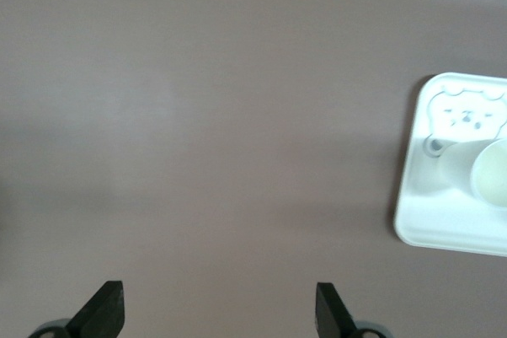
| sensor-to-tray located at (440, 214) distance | 0.426 meters |
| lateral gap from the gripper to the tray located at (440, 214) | 0.272 meters right |
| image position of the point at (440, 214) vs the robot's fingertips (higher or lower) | higher |
